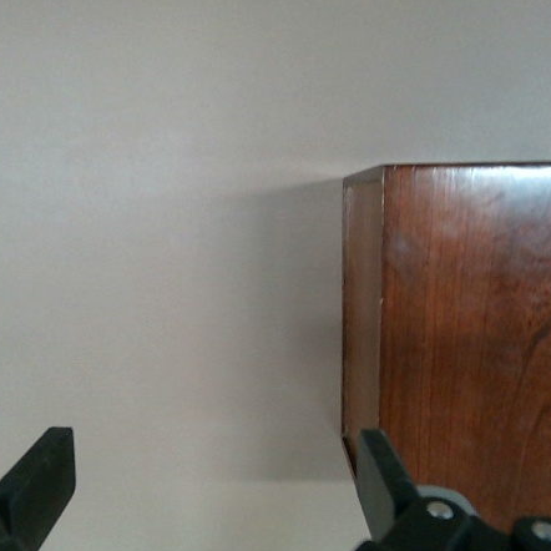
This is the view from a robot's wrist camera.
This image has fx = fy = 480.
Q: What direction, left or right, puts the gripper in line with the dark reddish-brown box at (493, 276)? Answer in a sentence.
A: From the hand's current position, the dark reddish-brown box is to the right.
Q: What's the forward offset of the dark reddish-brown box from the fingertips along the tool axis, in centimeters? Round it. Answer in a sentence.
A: Looking down the gripper's axis, the fingertips are behind the dark reddish-brown box by 24 cm.
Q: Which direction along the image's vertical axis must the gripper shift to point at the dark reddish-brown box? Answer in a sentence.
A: To be aimed dead at the dark reddish-brown box, I should move in my camera view up.
